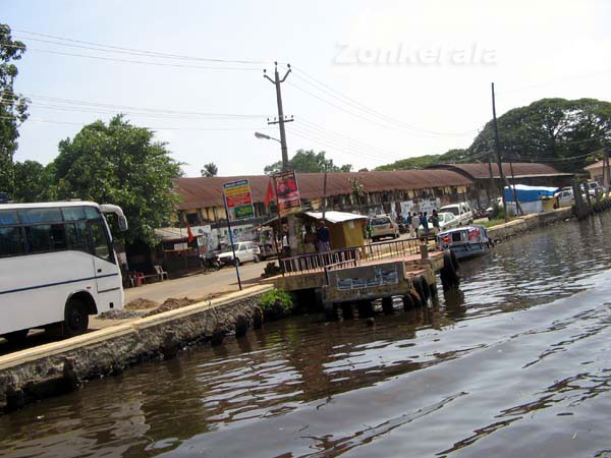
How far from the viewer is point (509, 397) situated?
30.1 feet

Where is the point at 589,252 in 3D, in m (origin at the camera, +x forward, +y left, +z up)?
(27.88, -12.00, -1.01)

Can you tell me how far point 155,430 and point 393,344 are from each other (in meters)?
6.17

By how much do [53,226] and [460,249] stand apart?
2207cm

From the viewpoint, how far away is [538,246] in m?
34.8

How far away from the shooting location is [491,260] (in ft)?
105

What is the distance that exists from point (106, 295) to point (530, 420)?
11527 mm

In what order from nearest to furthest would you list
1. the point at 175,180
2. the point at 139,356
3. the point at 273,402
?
the point at 273,402 < the point at 139,356 < the point at 175,180

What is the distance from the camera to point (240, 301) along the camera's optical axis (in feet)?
62.4

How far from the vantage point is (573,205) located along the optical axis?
179 feet

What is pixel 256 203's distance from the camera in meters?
42.9

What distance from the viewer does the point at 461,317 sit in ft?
55.7

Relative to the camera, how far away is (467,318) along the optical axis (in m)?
16.6

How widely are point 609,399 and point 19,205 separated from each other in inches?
482

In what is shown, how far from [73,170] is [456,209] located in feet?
88.4

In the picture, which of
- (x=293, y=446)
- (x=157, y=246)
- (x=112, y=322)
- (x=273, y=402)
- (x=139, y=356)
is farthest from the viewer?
(x=157, y=246)

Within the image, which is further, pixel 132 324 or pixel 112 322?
pixel 112 322

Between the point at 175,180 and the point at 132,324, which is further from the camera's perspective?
the point at 175,180

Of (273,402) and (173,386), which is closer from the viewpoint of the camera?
(273,402)

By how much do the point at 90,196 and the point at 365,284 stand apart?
62.1 ft

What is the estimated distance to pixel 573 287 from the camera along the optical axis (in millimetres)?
19094

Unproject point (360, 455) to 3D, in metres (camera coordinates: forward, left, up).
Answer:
(7.61, -0.64, -2.62)

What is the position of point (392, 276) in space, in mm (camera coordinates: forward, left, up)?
(19281, -2549, -1386)
